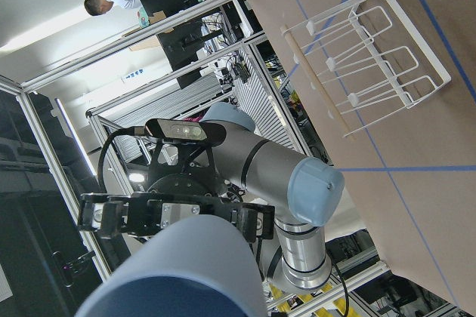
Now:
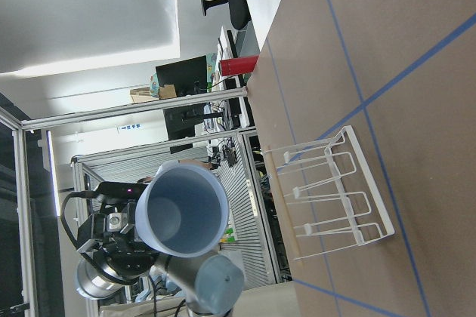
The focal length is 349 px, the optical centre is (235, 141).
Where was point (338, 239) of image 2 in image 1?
[380, 112]
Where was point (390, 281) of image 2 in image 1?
[450, 136]
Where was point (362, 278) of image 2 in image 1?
[415, 144]
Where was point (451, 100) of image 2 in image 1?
out of view
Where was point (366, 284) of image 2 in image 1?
[421, 148]
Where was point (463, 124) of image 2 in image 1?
out of view
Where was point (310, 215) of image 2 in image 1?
[343, 99]
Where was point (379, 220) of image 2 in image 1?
[431, 71]
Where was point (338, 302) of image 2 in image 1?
[391, 176]
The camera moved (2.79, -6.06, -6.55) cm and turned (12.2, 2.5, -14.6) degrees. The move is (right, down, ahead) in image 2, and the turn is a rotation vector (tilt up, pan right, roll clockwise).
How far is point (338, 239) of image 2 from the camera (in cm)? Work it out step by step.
In image 1: (380, 112)
Lens distortion: small
With the camera's turn undone = (380, 112) rotated by (-12.2, -2.5, 14.6) degrees = (358, 221)
Shift in x = 358 − 338 = 20 px
Pixels from centre = 358 − 235 = 123 px
Depth = (focal length × move right − pixels from centre × move ahead) / shift = (349 × 2.79 − 123 × (-6.55)) / 20 = (973.71 − (-805.65)) / 20 = 1779.36 / 20 = 89.0 cm
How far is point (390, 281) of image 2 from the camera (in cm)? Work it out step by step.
In image 1: (450, 136)
Lens distortion: small
With the camera's turn undone = (450, 136) rotated by (-12.2, -2.5, 14.6) degrees = (422, 263)
Shift in x = 422 − 390 = 32 px
Pixels from centre = 422 − 235 = 187 px
Depth = (focal length × move right − pixels from centre × move ahead) / shift = (349 × 2.79 − 187 × (-6.55)) / 32 = (973.71 − (-1224.85)) / 32 = 2198.56 / 32 = 68.7 cm
